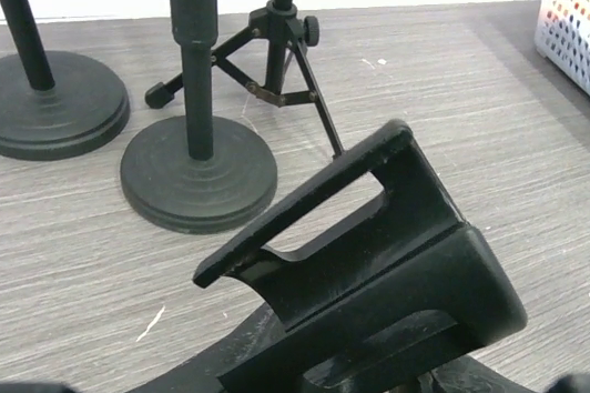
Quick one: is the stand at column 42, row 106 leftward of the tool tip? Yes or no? Yes
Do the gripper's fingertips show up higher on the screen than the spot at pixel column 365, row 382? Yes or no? Yes
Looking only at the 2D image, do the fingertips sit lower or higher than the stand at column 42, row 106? Lower
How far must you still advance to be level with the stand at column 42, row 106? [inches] Approx. 8.4 in
